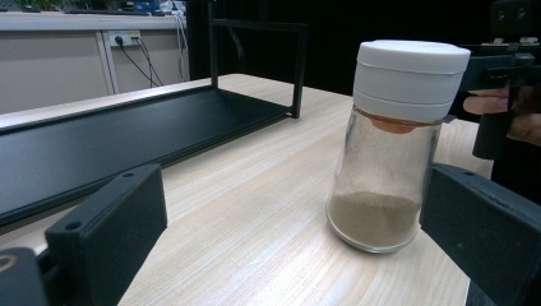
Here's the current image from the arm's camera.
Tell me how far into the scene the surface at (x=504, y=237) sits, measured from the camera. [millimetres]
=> 70 mm
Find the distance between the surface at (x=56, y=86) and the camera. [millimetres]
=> 1356 mm
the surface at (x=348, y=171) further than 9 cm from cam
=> yes
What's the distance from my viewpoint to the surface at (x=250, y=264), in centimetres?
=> 18.8 cm
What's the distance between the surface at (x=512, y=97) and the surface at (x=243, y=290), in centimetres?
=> 31.5 cm
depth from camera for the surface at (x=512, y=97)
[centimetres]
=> 27.6 cm
